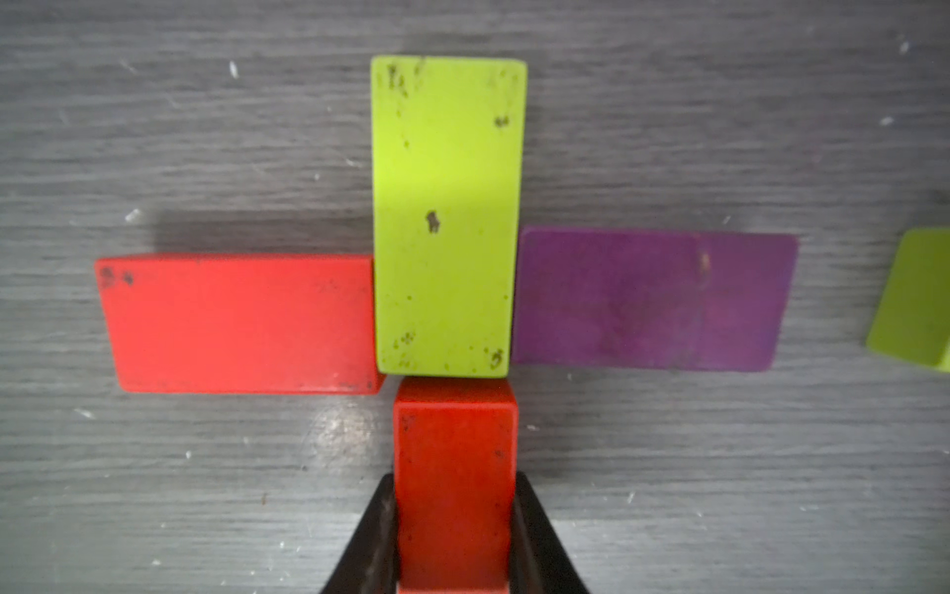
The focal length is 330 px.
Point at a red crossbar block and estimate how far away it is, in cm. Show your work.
Pixel: (222, 322)
Edges: (106, 322), (373, 324)
Size in the image = sqrt((373 - 106)^2 + (324 - 322)^2) = 267 px
Actual size: about 6.0 cm
Distance = focal length * actual size / size in the image = 330 * 6.0 / 267 = 7.4 cm
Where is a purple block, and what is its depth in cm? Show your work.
Pixel: (658, 300)
Edges: (515, 295), (786, 304)
Size in the image = sqrt((786 - 515)^2 + (304 - 295)^2) = 271 px
Actual size: about 5.7 cm
Distance = focal length * actual size / size in the image = 330 * 5.7 / 271 = 6.9 cm
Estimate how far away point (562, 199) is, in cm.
7.9
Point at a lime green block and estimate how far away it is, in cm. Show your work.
Pixel: (470, 285)
Edges: (374, 214), (518, 219)
Size in the image = sqrt((518 - 374)^2 + (219 - 214)^2) = 144 px
Actual size: about 2.9 cm
Distance = focal length * actual size / size in the image = 330 * 2.9 / 144 = 6.6 cm
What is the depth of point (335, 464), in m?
0.095
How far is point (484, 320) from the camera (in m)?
0.071
